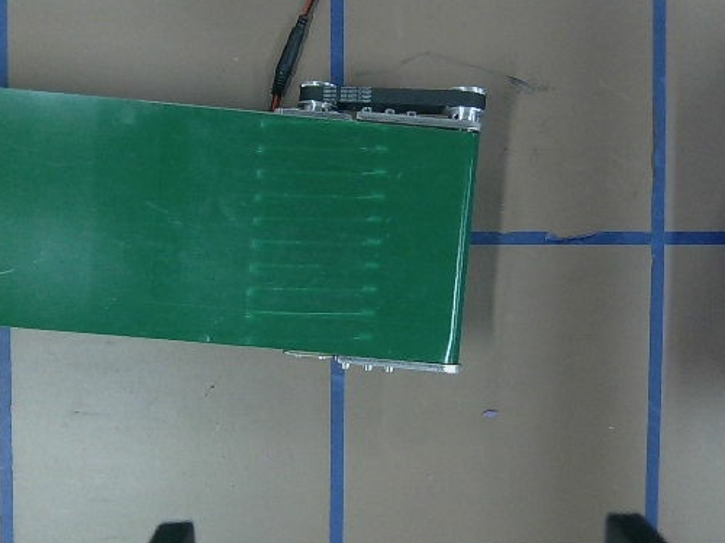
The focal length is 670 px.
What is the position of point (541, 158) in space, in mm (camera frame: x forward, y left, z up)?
(499, -132, 84)

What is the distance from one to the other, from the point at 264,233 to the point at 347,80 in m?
0.142

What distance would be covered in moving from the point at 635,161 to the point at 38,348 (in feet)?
1.512

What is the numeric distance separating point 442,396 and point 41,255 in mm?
294

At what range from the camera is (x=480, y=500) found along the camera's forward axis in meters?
0.503

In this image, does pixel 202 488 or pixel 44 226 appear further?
pixel 202 488

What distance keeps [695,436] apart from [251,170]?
383 millimetres

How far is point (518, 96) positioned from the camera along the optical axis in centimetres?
49.6

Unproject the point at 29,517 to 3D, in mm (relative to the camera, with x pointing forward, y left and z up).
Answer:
(488, 246, -182)

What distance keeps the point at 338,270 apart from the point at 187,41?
0.681ft

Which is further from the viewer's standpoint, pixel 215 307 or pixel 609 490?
pixel 609 490

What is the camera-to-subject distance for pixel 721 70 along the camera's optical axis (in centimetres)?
50.2

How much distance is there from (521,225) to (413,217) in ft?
0.363

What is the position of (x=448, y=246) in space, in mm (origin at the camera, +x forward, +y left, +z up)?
(430, -55, 16)

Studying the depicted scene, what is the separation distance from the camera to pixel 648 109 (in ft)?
1.642

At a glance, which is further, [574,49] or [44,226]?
[574,49]

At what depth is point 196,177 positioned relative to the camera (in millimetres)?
423

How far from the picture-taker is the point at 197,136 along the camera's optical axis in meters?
0.421

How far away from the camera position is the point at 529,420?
503mm

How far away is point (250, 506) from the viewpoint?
1.625 ft

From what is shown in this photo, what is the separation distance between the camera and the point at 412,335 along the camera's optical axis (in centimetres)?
42.8
